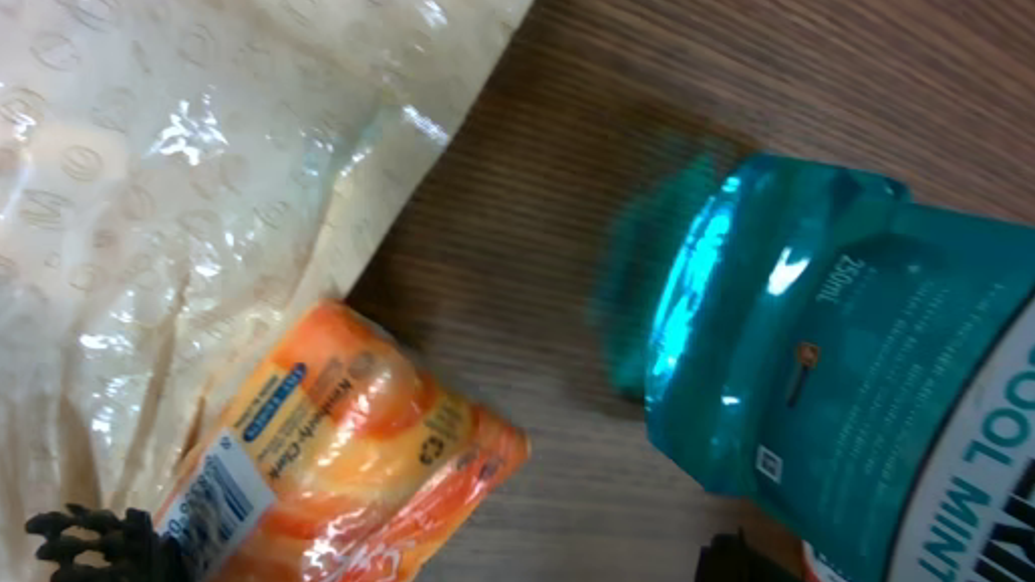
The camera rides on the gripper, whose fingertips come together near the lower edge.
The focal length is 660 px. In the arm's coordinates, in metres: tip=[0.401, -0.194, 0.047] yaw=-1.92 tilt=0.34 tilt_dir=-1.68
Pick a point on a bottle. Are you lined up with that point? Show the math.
Bottle: at (870, 347)
Spot straight below the gripper: (360, 400)
Error right in the picture ~ 0.077 m
Error up in the picture ~ 0.026 m
Picture right, in the arm's axes = (cos(yaw), sin(yaw)) = (cos(-1.92), sin(-1.92)) = (-0.342, -0.940)
Picture up, in the arm's axes = (-sin(yaw), cos(yaw)) = (0.940, -0.342)
Move = error right * picture right + error up * picture up = 0.077 * (-0.342, -0.940) + 0.026 * (0.940, -0.342) = (-0.002, -0.081) m
New position = tip + move = (0.401, -0.194) + (-0.002, -0.081) = (0.399, -0.275) m
Length of the move = sqrt((-0.002)**2 + (-0.081)**2) = 0.081 m
Lined up (within 0.02 m)? 0.081 >= 0.02, so no
